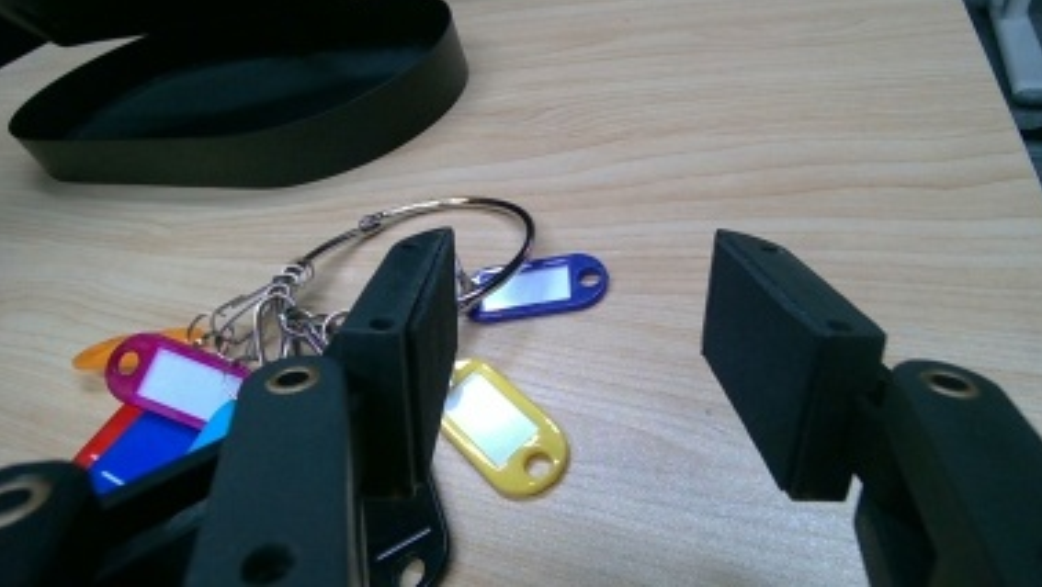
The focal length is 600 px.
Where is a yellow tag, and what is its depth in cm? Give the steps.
Pixel: (503, 428)
Endpoints: (470, 461), (530, 400)
Apparent size = sqrt((530 - 470)^2 + (461 - 400)^2) = 86 px
Real size ≈ 2.1 cm
Distance from the camera = focal length * real size / apparent size = 600 * 2.1 / 86 = 14.7 cm
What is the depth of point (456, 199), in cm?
23.4
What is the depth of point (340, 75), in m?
0.360
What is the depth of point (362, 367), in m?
0.075
